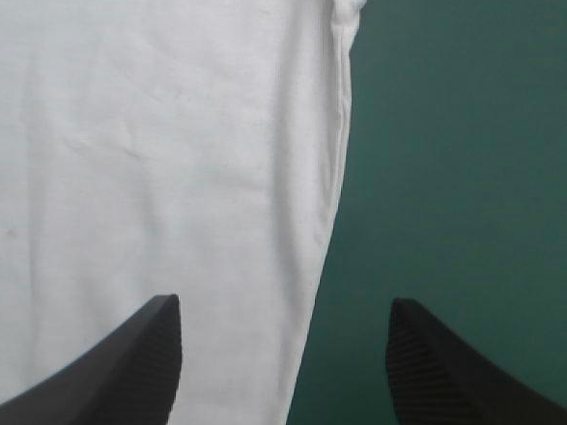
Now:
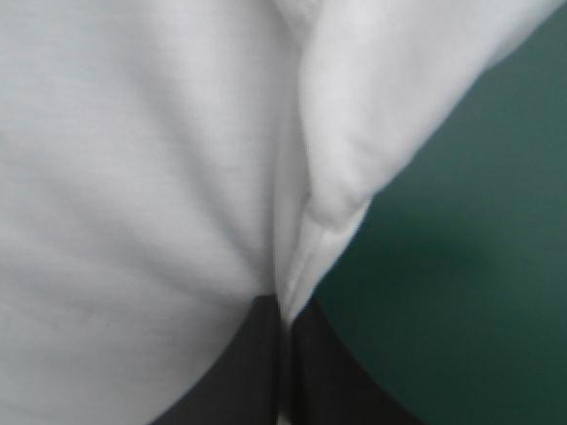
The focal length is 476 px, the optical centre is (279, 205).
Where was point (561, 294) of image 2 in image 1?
[439, 96]
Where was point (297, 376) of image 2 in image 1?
on the gripper
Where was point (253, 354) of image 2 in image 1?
on the gripper
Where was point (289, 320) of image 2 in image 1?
on the gripper
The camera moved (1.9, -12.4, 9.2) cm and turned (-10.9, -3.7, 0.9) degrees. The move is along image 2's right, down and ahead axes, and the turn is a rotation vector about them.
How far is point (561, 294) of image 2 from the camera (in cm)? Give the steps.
Same point in image 1: (439, 96)
Lens distortion: small
With the camera's turn undone = (439, 96) rotated by (10.9, 3.7, -0.9) degrees = (484, -12)
Shift in y = -12 - 294 = -306 px
Pixels from centre = -12 - 205 = -217 px
Depth = (focal length * move down - pixels from centre * move ahead) / shift = (476 * (-12.4) - (-217) * 9.2) / (-306) = (-5902.4 - (-1996.4)) / (-306) = -3906 / (-306) = 12.8 cm
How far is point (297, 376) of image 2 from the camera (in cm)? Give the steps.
Same point in image 1: it moves with the camera, so can't triangulate
Depth by eye ~ 9.2 cm
